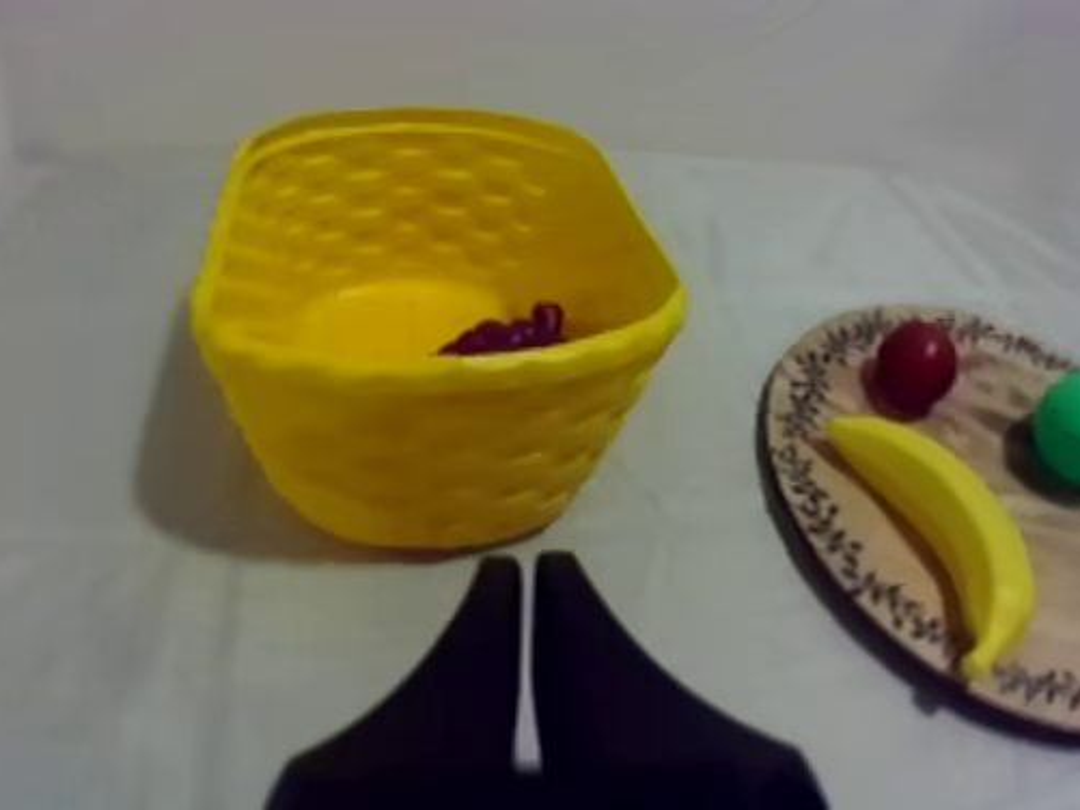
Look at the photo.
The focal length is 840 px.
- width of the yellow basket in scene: 0.176 m.
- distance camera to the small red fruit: 0.426 m.
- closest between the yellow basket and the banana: The yellow basket.
